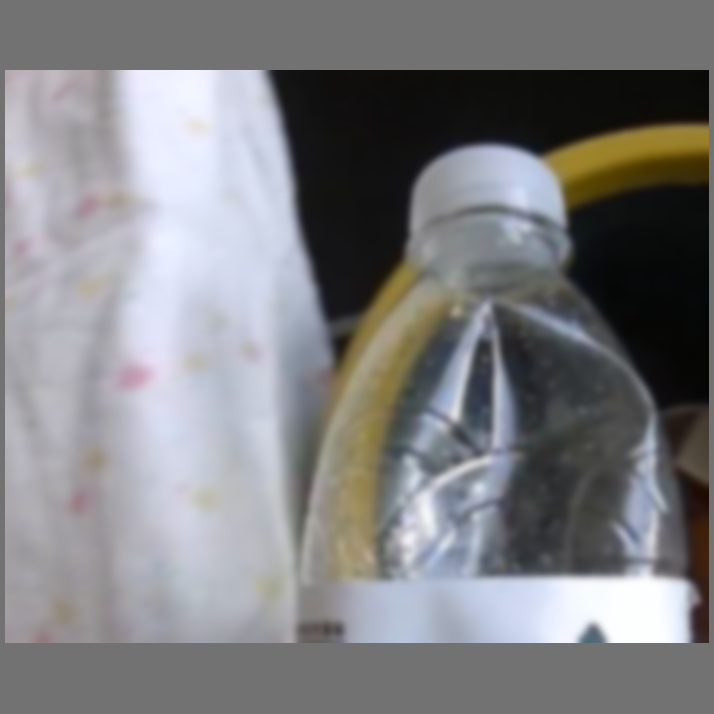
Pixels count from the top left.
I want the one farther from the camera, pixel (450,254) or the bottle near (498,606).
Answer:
pixel (450,254)
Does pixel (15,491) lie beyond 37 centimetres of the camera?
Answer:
no
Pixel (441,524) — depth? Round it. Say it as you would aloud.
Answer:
nine centimetres
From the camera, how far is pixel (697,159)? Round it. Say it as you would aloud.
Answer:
seventeen centimetres
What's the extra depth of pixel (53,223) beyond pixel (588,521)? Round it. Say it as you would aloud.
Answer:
ten centimetres
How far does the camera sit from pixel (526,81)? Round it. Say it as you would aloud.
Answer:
ninety centimetres
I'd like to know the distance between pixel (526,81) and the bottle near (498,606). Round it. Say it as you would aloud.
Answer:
ninety-five centimetres
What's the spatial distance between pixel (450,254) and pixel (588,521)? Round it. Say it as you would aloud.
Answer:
six centimetres
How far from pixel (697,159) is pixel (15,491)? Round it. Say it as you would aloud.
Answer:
twenty-two centimetres
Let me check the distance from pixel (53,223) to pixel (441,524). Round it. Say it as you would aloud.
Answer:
sixteen centimetres
